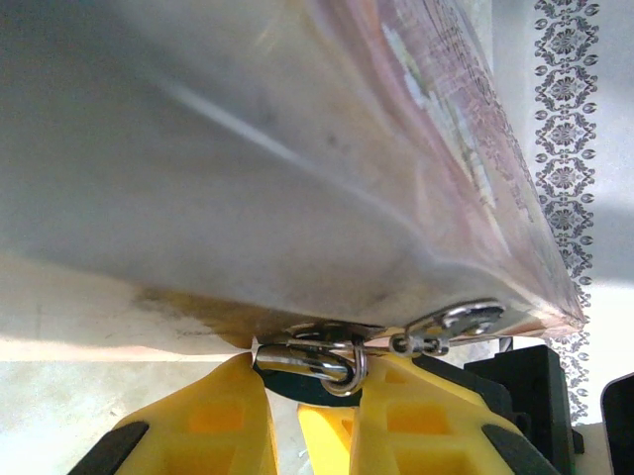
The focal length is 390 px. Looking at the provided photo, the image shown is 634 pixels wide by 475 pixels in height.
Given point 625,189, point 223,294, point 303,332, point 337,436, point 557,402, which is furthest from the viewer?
point 625,189

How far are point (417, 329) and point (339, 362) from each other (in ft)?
0.064

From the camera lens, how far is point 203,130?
47 millimetres

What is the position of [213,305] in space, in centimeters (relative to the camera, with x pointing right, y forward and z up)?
(-1.6, 6.4, -1.1)

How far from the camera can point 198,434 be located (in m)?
0.061

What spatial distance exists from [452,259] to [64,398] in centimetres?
14.4

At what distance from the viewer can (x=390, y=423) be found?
7.1 cm

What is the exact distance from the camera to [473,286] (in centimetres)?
8.0

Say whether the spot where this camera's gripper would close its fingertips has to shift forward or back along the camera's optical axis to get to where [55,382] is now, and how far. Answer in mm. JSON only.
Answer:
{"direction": "forward", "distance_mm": 44}

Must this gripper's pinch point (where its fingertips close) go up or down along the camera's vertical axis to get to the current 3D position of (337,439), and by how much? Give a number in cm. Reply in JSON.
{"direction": "down", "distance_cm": 2.7}

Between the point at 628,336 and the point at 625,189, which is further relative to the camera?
the point at 628,336

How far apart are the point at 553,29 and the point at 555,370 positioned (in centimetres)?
53.9

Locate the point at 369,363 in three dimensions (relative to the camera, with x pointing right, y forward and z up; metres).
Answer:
(0.013, 0.087, -0.027)

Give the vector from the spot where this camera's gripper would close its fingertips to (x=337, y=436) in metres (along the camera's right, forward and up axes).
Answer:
(0.007, 0.024, -0.026)

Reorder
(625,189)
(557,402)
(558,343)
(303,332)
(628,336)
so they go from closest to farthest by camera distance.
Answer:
(303,332), (557,402), (625,189), (628,336), (558,343)

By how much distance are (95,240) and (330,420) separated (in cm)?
9.7

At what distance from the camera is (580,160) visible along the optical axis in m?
0.526

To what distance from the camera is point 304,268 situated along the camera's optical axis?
0.063 meters

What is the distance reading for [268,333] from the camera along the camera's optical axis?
82 millimetres

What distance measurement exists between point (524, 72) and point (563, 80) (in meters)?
0.051

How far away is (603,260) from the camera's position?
20.99 inches

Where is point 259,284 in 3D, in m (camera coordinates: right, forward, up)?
(-0.008, 0.062, -0.007)

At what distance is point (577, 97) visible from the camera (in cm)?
51.2

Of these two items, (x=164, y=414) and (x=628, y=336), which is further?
(x=628, y=336)

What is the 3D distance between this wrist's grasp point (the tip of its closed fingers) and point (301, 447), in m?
0.176

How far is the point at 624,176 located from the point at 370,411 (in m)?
0.597

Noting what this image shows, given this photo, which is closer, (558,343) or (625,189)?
(625,189)
